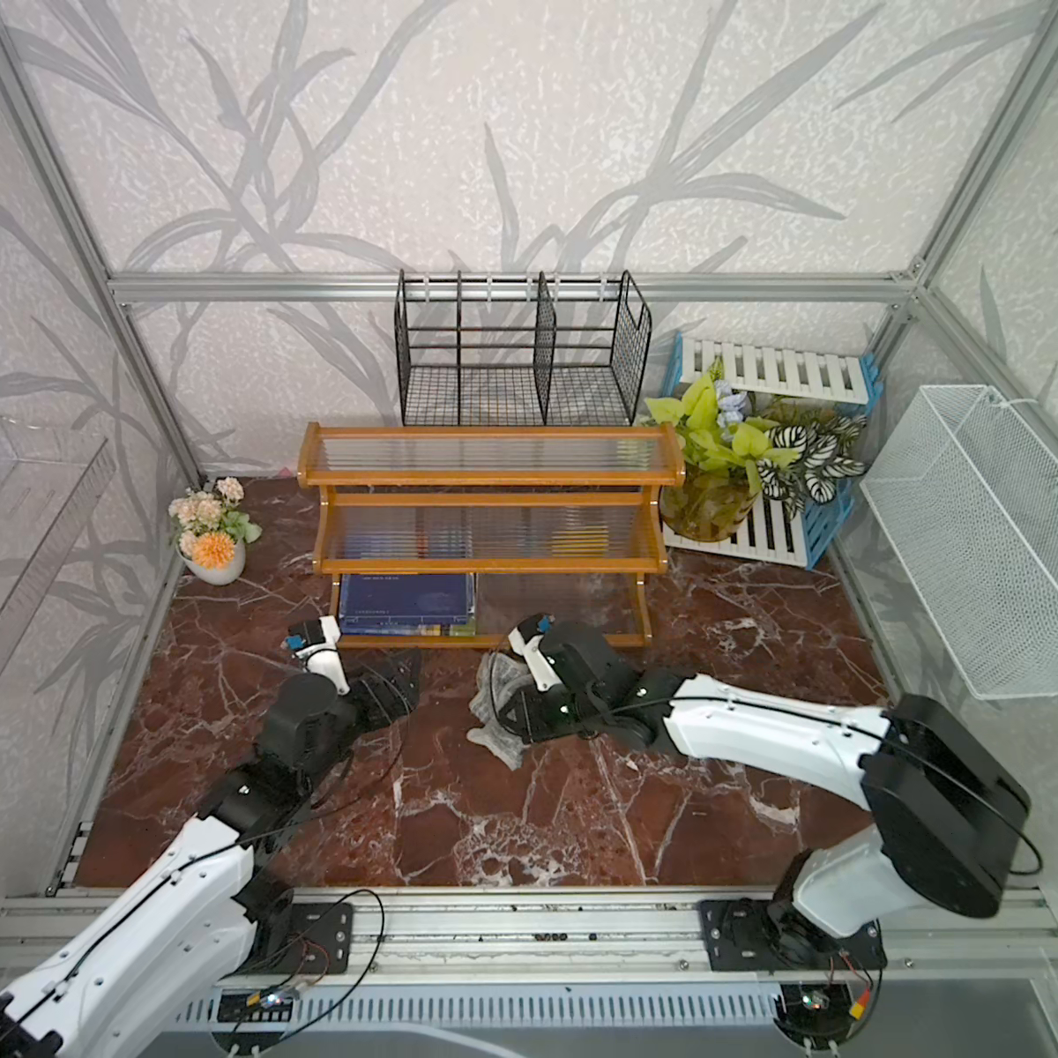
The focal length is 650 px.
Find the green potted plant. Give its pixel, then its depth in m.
(722, 456), 0.925 m
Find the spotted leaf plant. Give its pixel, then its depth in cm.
(825, 459), 90.0 cm
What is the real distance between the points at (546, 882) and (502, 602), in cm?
40.8
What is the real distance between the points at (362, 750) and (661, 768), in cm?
41.0
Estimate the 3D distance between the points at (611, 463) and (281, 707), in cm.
64.7
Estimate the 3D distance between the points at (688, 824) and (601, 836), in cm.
11.7
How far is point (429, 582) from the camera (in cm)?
102.2
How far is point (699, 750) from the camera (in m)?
0.595
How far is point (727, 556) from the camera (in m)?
1.111
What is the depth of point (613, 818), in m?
0.841
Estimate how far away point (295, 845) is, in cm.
82.1
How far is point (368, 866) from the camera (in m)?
0.806
